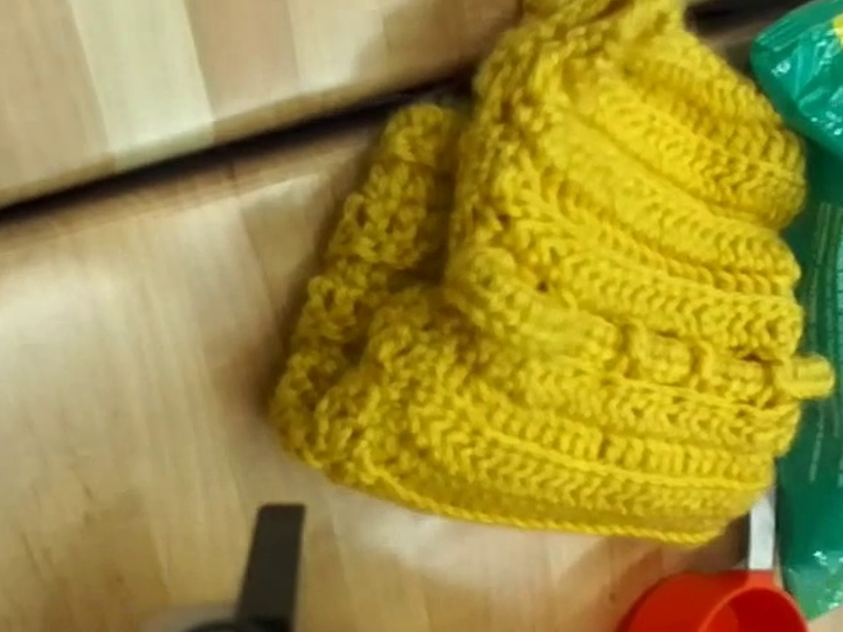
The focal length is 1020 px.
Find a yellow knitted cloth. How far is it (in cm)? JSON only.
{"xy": [549, 379], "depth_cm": 26.8}
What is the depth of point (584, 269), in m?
0.269
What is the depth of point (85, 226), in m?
0.249
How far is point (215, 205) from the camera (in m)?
0.264
